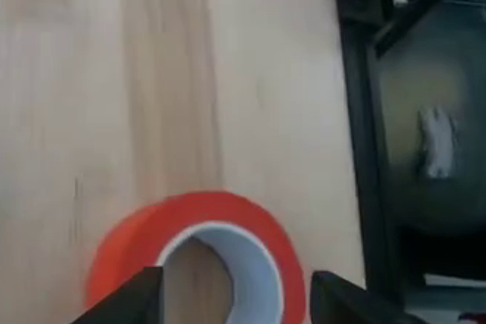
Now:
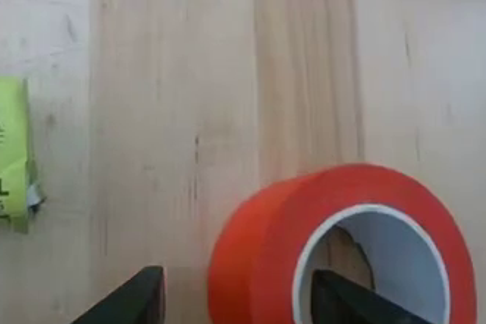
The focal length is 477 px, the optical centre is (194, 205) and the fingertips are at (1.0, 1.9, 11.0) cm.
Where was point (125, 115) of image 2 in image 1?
[11, 163]
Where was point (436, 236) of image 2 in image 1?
[269, 253]
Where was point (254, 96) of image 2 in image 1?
[127, 142]
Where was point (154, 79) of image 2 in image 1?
[39, 130]
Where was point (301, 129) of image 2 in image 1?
[168, 168]
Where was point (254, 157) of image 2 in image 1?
[127, 193]
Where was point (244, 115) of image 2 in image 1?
[119, 159]
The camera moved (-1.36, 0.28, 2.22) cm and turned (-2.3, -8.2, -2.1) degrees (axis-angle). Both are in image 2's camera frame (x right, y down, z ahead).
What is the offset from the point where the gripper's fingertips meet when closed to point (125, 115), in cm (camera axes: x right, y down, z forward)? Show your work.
Same point in image 1: (11, 163)
Lens distortion: small
Corrected for the turn = (11, 163) rotated by (2.3, 8.2, 2.1) degrees = (87, 141)
Disparity in x = 87 - 125 = -38 px
Pixels from centre = 87 - 194 = -107 px
Depth = (focal length × move right - pixels from centre × move ahead) / disparity = (477 × (-1.36) - (-107) × 2.22) / (-38) = (-648.72 - (-237.54)) / (-38) = -411.18 / (-38) = 10.8 cm
Right of the camera = (x - centre x) × depth / focal length = (125 - 194) × 10.8 / 477 = -1.6 cm
Down from the camera = (y - centre y) × depth / focal length = (115 - 205) × 10.8 / 477 = -2.0 cm
From the fingertips = (right, down, depth) - fingertips = (-1.6, -2.0, 10.8) - (1.0, 1.9, 11.0) = (-2.6, -3.9, -0.2) cm
Between the fingers? no
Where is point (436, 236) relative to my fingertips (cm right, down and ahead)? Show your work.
Same point in image 1: (269, 253)
Lens distortion: small
Corrected for the turn = (269, 253) rotated by (2.3, 8.2, 2.1) degrees = (339, 239)
Disparity in x = 339 - 436 = -97 px
Pixels from centre = 339 - 194 = 145 px
Depth = (focal length × move right - pixels from centre × move ahead) / disparity = (477 × (-1.36) - 145 × 2.22) / (-97) = (-648.72 - 321.9) / (-97) = -970.62 / (-97) = 10.0 cm
Right of the camera = (x - centre x) × depth / focal length = (436 - 194) × 10.0 / 477 = 5.1 cm
Down from the camera = (y - centre y) × depth / focal length = (236 - 205) × 10.0 / 477 = 0.6 cm
From the fingertips = (right, down, depth) - fingertips = (5.1, 0.6, 10.0) - (1.0, 1.9, 11.0) = (4.1, -1.3, -1.0) cm
Between the fingers? maybe
